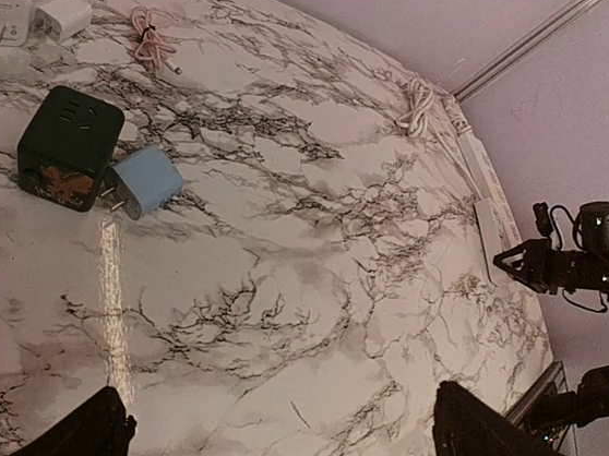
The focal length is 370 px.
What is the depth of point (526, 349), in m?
0.535
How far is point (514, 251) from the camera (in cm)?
50.5
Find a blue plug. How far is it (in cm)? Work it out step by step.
Pixel: (144, 181)
Endpoints: (115, 198), (171, 163)
Size in pixels = sqrt((171 - 115)**2 + (198 - 163)**2) = 66 px
Actual size ~ 4.8 cm
Distance = focal length * actual size / size in pixels = 370 * 4.8 / 66 = 26.9 cm
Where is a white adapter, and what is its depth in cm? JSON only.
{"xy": [2, 2], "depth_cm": 20.4}
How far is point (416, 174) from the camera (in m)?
0.531
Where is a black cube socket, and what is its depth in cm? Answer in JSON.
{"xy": [70, 146], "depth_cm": 19.3}
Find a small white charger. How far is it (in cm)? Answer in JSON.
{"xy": [62, 18], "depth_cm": 25.9}
